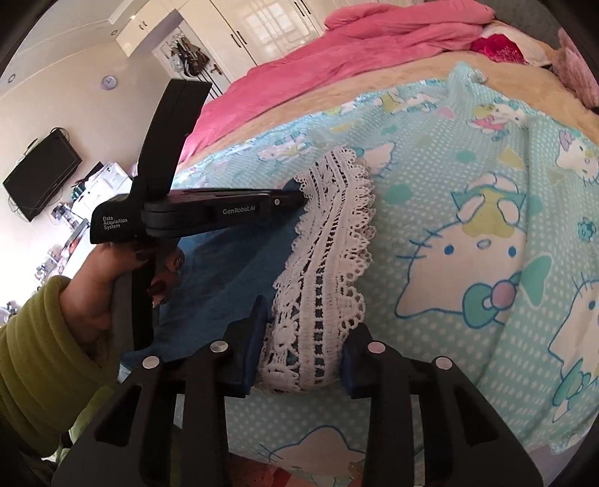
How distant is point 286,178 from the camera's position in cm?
28.7

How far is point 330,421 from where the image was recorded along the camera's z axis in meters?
0.10

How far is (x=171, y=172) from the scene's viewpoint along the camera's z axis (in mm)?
121

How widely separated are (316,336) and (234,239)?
0.15 meters

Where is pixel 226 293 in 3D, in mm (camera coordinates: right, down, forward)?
(-55, 36, 171)

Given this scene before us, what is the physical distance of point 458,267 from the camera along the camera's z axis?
0.11m

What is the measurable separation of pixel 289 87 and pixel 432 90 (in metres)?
0.51

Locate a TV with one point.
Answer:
(40, 172)

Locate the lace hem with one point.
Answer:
(333, 232)

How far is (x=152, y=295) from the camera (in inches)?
6.04

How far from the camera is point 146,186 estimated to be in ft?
0.37

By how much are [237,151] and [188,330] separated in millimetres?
409

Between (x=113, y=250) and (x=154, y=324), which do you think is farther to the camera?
(x=154, y=324)

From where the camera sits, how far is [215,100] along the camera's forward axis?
2.698 feet

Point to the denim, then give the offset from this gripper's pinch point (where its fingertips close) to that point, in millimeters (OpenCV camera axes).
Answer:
(232,270), offset (-55, -17, 58)

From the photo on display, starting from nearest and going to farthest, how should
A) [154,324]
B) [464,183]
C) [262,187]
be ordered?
1. [464,183]
2. [154,324]
3. [262,187]

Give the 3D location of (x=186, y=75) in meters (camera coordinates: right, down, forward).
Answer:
(-1.640, -2.526, 2.399)

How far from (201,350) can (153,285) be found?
0.11m

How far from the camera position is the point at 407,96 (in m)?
0.28

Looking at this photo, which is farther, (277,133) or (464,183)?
(277,133)
